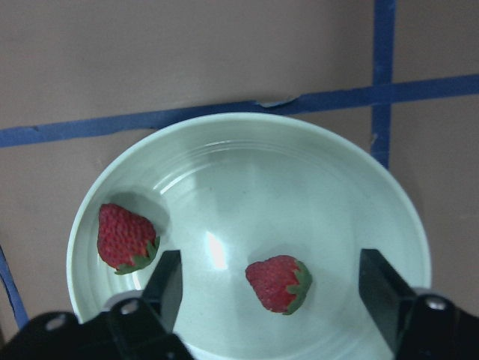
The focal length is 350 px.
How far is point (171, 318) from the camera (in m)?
0.13
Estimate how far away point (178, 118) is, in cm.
18.7
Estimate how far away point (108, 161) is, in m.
0.20
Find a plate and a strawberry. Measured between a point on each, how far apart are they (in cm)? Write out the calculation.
Plate: at (236, 190), depth: about 19.3 cm
Strawberry: at (127, 244), depth: about 18.6 cm
Gap in the image plane: about 6.4 cm
Depth gap = 19.3 - 18.6 = 0.7 cm
Straight-line distance = sqrt(gap in the image plane^2 + depth gap^2) = sqrt(6.4^2 + 0.7^2) = 6.4 cm
